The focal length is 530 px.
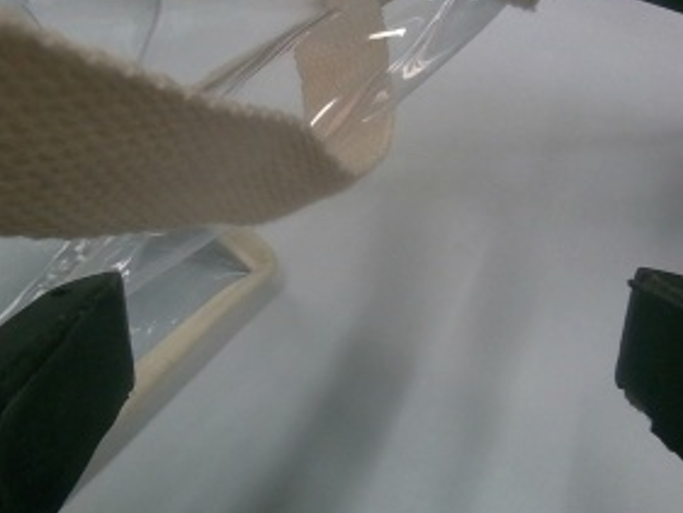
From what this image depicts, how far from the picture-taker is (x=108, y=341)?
0.263ft

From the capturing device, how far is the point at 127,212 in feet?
0.208

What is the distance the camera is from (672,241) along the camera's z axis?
254mm

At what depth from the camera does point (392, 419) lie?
160 mm

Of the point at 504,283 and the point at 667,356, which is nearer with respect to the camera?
the point at 667,356

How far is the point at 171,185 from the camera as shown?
64 mm

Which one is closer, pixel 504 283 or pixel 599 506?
pixel 599 506

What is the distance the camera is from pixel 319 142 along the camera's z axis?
0.258ft

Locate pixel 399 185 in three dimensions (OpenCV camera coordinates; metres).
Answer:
(0.026, -0.032, 0.244)

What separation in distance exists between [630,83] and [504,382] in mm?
297

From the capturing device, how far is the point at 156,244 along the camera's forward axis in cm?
18.6

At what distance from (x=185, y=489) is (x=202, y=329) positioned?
0.148 ft

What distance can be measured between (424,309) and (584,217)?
111 mm

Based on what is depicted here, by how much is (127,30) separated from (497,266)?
0.839ft

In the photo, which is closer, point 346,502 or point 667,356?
point 667,356

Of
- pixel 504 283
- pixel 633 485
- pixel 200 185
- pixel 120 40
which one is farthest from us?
pixel 120 40

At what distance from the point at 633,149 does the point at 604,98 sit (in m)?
0.057

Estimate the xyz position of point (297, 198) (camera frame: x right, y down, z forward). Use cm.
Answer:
(-0.7, -1.0, 8.9)

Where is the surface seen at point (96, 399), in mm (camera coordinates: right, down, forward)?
(-37, 21, 77)

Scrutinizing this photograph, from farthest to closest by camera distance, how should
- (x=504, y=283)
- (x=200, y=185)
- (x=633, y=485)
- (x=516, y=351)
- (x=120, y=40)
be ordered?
(x=120, y=40)
(x=504, y=283)
(x=516, y=351)
(x=633, y=485)
(x=200, y=185)

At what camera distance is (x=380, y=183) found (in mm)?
243

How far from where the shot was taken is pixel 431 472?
0.495 feet

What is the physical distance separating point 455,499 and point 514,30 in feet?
1.201
